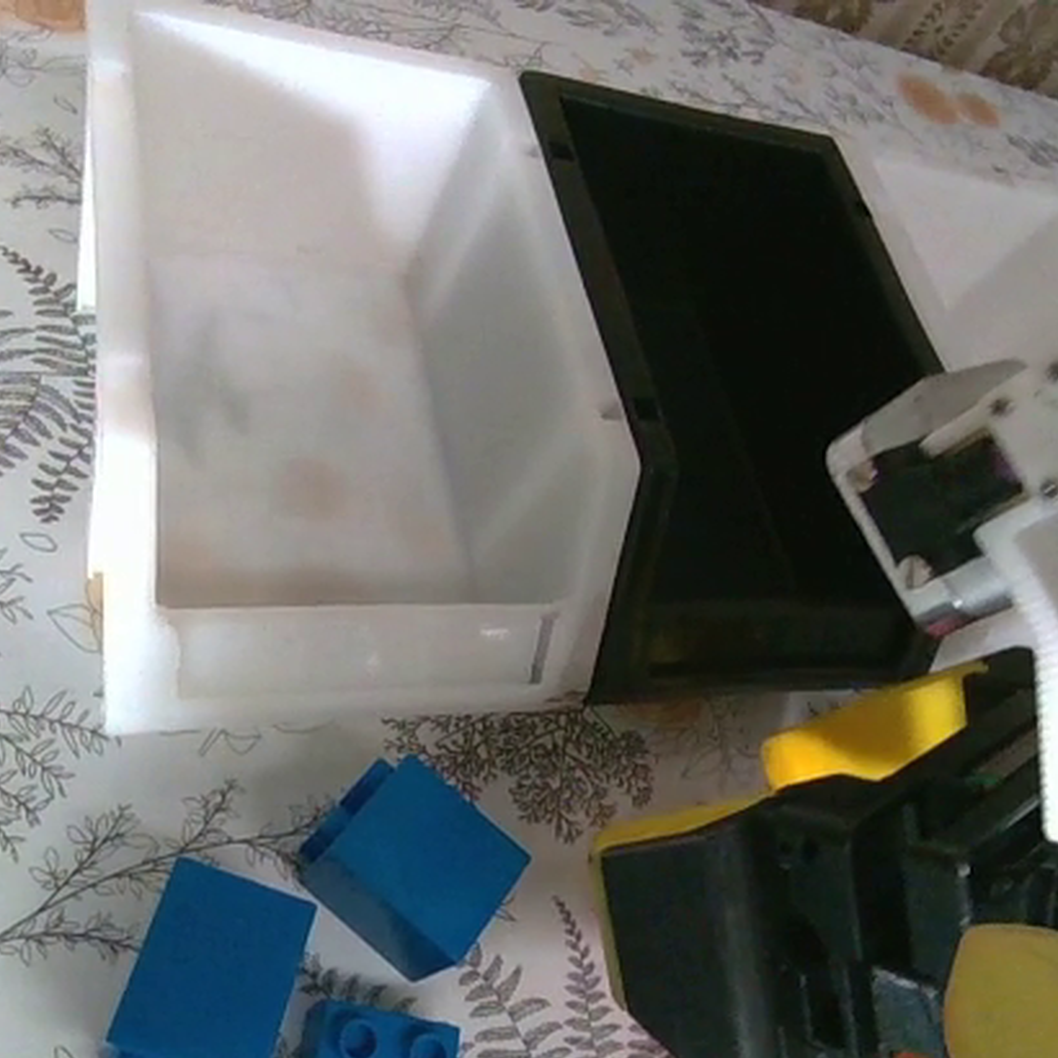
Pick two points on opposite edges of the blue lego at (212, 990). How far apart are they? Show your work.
True size ~ 3.1 cm
Endpoints: (136, 965), (282, 1014)
Apparent size = sqrt((282 - 136)**2 + (1014 - 965)**2) = 154 px
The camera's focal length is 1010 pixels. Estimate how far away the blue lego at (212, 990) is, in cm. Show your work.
Depth = focal length * true size / apparent size = 1010 * 3.1 / 154 = 20.3 cm
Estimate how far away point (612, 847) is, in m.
0.201
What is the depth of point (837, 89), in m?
0.523
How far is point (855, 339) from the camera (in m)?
0.321
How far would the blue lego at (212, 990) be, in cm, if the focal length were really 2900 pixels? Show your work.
Depth = focal length * true size / apparent size = 2900 * 3.1 / 154 = 58.4 cm
